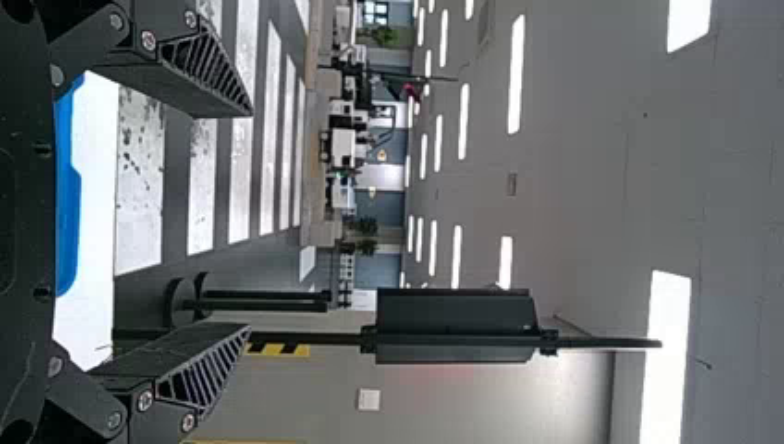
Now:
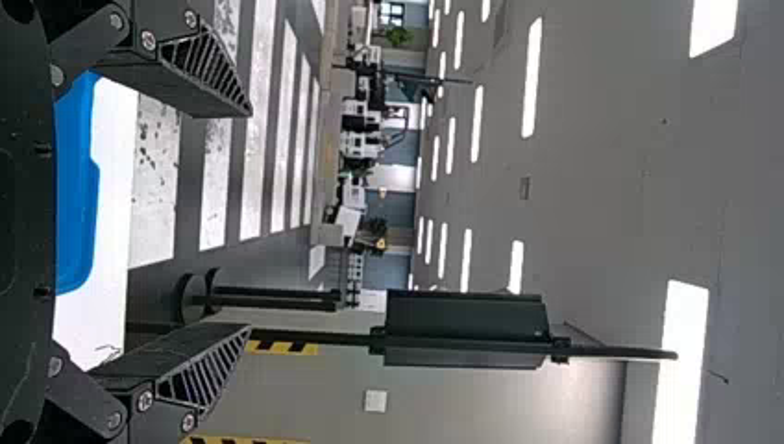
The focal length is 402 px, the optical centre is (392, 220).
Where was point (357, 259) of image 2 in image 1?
[348, 260]
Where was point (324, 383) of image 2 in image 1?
[317, 384]
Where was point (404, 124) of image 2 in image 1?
[391, 123]
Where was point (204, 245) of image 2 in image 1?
[192, 249]
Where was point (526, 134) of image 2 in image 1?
[511, 130]
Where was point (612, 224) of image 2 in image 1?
[598, 218]
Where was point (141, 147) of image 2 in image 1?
[125, 152]
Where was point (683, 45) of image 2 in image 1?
[660, 41]
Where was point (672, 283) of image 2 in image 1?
[656, 274]
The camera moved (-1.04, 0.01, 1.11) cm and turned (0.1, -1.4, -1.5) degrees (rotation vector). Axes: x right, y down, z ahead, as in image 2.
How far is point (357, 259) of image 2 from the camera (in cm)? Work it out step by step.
Match in image 1: (348, 260)
Lens distortion: small
Without the rotation = (348, 260) rotated by (-0.1, 1.4, 1.5) degrees = (357, 260)
Shift in y = 260 − 259 = 1 px, too small to triangulate
Depth by eye ≈ 1170.3 cm
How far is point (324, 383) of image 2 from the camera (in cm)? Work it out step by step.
Match in image 1: (317, 384)
Lens distortion: small
Without the rotation = (317, 384) rotated by (-0.1, 1.4, 1.5) degrees = (323, 382)
Shift in x = 323 − 324 = -1 px, too small to triangulate
Depth by eye ≈ 239.4 cm
